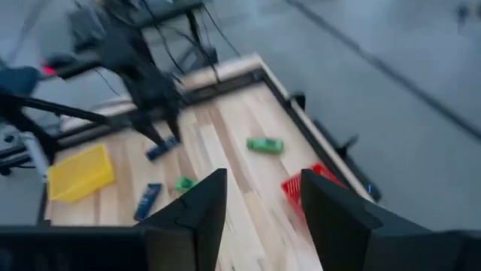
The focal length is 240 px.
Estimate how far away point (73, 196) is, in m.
0.628
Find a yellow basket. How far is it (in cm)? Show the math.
Location: (83, 173)
Opposite edges: (70, 157), (87, 194)
Size in pixels = √((87 - 70)² + (194 - 157)²) = 41 px
Actual size ≈ 11.0 cm
Distance from the camera = focal length · actual size / size in pixels = 240 · 11.0 / 41 = 64.4 cm
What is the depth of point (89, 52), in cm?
100.6
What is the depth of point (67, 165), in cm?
64.8
